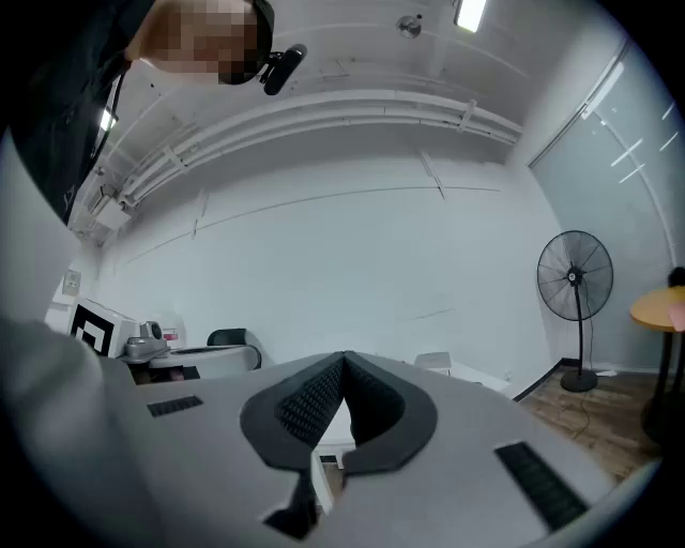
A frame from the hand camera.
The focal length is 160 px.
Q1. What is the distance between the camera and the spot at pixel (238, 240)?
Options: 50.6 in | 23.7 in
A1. 50.6 in

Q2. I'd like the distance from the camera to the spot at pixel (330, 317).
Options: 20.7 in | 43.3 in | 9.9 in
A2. 43.3 in

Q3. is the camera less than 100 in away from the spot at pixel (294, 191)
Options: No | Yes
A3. Yes

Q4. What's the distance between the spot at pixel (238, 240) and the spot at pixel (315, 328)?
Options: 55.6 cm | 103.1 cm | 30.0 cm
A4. 103.1 cm

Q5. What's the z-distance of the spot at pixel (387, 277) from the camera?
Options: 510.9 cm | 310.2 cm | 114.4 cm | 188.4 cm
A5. 114.4 cm

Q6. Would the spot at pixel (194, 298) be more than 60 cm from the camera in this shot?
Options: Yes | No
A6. Yes

